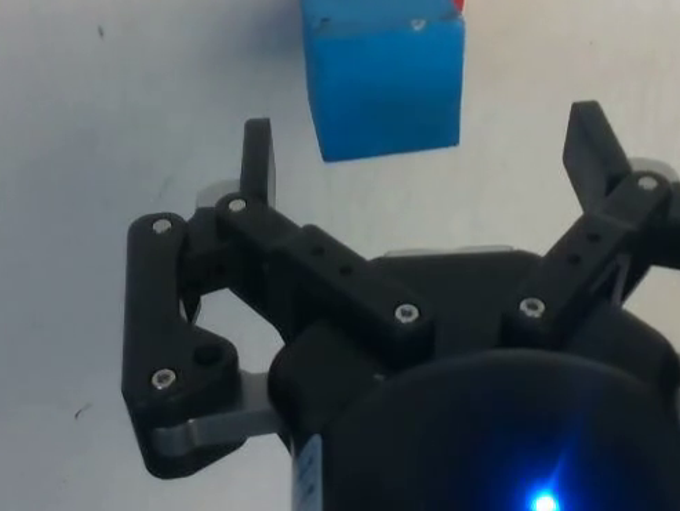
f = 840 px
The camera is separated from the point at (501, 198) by 44.9 centimeters.
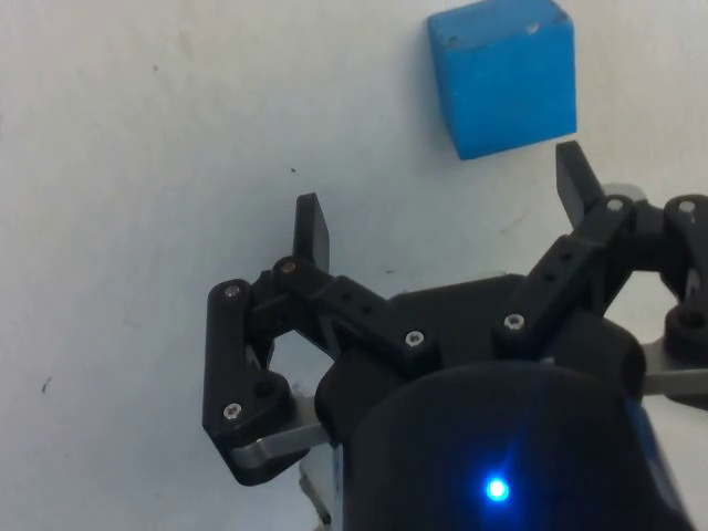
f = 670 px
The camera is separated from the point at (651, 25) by 31.0 centimeters.
